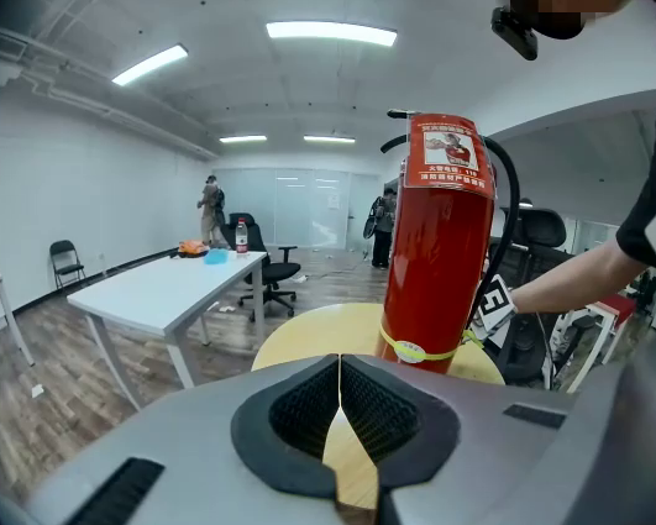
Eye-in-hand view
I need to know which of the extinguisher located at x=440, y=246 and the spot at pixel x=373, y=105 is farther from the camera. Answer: The spot at pixel x=373, y=105, I'd say.
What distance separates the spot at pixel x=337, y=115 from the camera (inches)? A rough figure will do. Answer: That's 162 in.
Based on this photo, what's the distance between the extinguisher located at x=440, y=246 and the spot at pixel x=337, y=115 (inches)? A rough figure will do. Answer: Approximately 216 in.
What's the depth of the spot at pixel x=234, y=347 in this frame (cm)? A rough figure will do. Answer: Depth: 138 cm.
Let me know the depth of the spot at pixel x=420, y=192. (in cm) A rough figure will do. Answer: Roughly 19 cm.
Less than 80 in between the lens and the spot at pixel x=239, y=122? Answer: No
